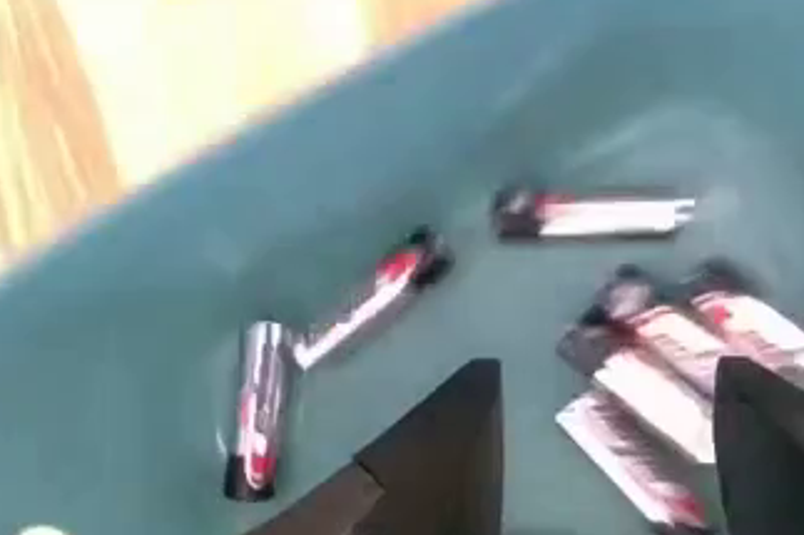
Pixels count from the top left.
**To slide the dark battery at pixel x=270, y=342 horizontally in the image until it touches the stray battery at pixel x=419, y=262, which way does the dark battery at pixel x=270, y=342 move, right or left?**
Right.

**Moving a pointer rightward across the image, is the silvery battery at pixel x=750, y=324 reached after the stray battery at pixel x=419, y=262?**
Yes.

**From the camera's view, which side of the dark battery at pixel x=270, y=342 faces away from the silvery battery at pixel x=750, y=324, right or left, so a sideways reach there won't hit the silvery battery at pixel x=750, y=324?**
Left.

